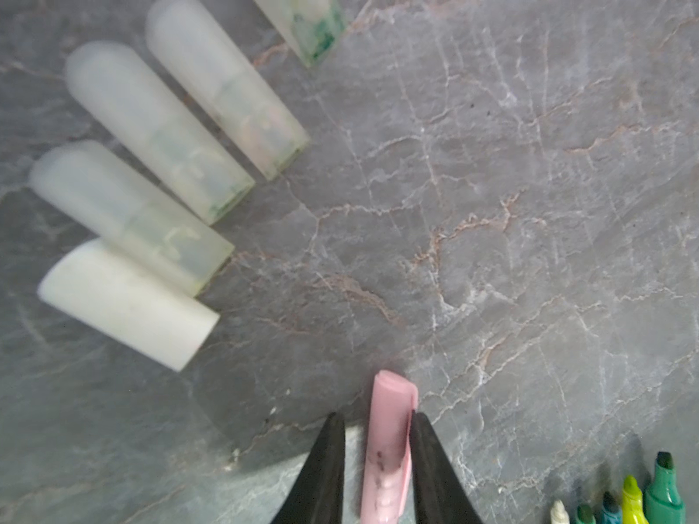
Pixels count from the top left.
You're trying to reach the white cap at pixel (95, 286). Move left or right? left
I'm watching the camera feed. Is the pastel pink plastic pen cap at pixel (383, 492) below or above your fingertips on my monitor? below
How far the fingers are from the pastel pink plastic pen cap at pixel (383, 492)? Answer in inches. 0.9 in
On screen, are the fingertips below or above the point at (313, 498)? above
